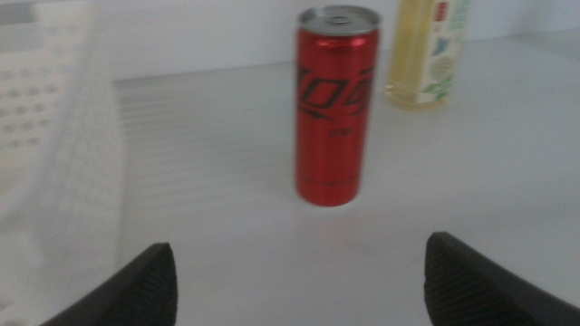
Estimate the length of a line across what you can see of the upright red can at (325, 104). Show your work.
True span ≈ 5.0 cm
Endpoints: (296, 102), (368, 108)
Apparent span = √((368 − 296)² + (108 − 102)²) = 72 px
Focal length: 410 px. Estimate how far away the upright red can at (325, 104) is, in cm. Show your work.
Depth = focal length × true span ÷ apparent span = 410 × 5.0 ÷ 72 = 28.5 cm
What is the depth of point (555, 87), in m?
0.498
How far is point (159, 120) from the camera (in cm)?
46.7
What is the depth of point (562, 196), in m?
0.336
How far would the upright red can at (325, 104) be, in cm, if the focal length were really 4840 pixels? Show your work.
Depth = focal length × true span ÷ apparent span = 4840 × 5.0 ÷ 72 = 336.1 cm
